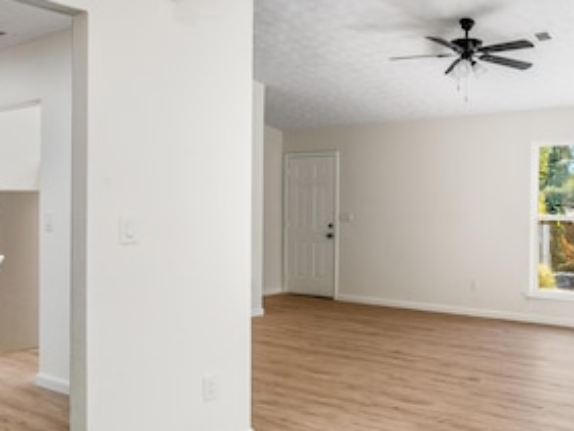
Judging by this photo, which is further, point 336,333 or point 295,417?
point 336,333

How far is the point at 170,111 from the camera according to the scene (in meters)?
2.90

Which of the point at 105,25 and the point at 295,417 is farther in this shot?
the point at 295,417

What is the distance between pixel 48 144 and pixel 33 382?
5.49 feet

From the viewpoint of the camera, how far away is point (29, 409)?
161 inches

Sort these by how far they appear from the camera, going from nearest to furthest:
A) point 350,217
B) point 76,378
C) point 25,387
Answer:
1. point 76,378
2. point 25,387
3. point 350,217

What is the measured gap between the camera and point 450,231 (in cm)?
733

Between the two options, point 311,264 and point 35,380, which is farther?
point 311,264

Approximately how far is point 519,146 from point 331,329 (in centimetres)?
298

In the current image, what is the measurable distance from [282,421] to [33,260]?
10.3ft

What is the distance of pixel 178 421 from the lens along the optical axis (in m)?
2.94

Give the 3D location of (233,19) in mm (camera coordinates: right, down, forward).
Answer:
(-228, -952, 3133)

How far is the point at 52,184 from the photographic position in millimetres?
4565

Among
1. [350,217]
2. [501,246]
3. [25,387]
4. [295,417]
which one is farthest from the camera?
[350,217]

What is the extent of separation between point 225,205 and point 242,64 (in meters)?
0.71

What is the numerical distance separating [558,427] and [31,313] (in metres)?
4.53

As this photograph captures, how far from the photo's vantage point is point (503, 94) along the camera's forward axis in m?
6.30

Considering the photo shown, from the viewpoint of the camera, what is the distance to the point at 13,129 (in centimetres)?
582

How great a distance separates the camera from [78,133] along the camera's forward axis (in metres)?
2.68

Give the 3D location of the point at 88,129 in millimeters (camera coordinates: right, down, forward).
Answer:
(-749, -334, 2648)

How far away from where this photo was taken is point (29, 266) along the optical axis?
19.0 feet

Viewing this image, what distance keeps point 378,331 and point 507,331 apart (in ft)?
4.41

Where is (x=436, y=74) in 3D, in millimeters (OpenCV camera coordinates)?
(1561, -1456, 6183)
